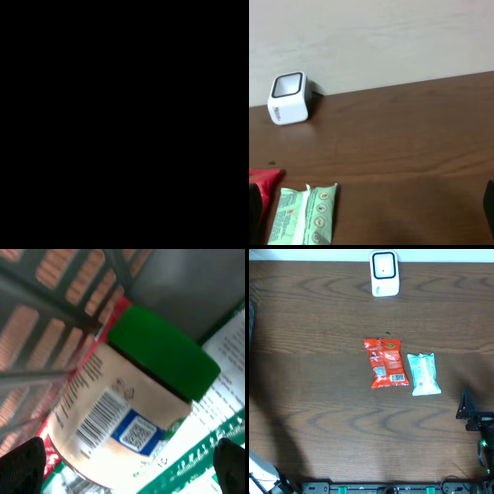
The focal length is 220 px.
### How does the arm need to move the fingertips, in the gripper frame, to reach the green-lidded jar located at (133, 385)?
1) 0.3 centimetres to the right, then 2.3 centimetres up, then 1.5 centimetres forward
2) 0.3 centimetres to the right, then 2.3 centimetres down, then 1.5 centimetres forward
1

